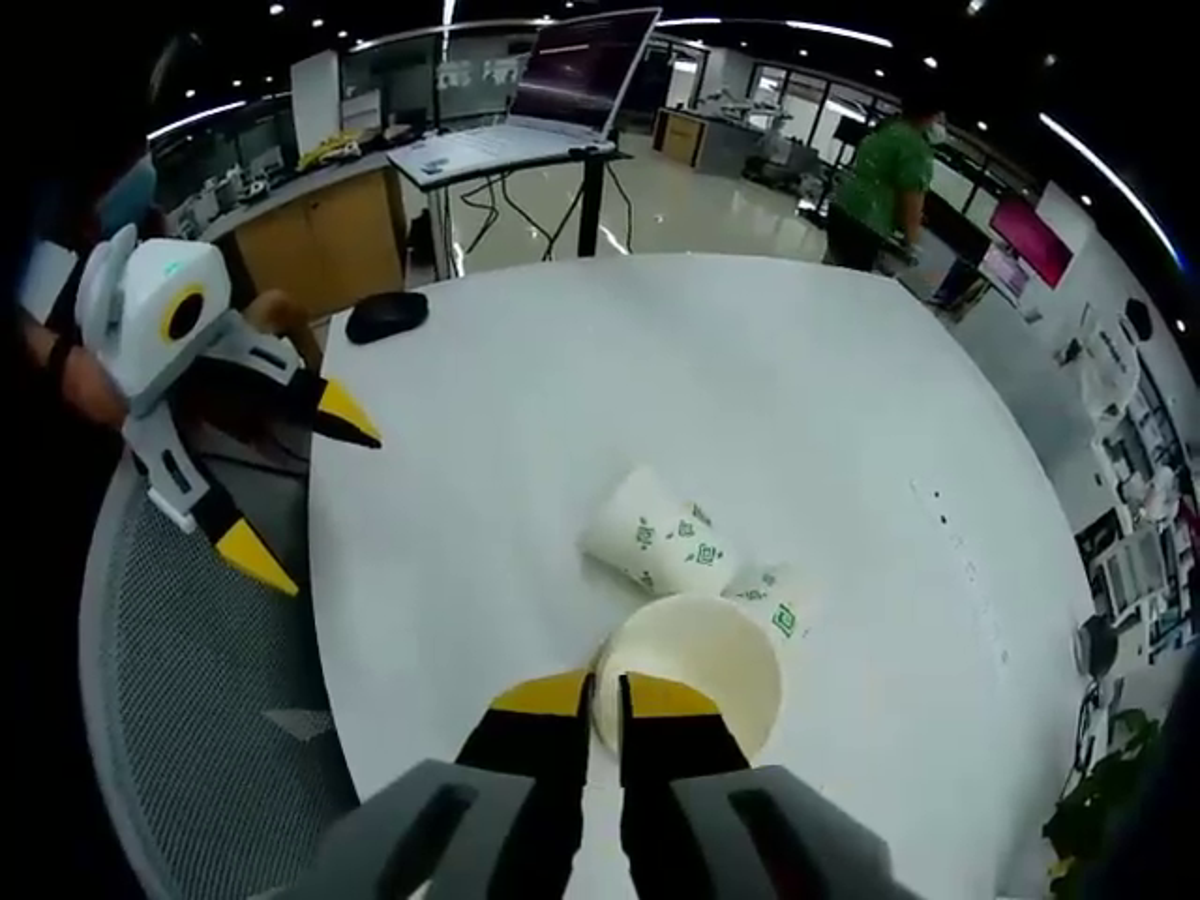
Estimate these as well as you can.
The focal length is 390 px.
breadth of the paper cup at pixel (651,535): 5.6 cm
